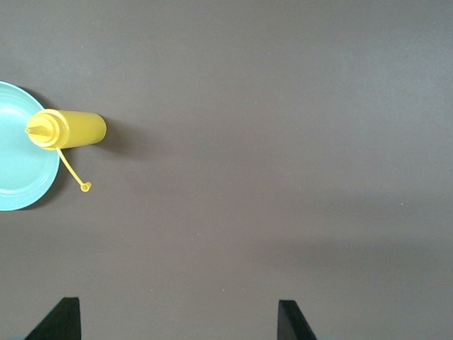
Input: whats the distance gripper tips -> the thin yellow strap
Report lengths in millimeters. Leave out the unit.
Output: 307
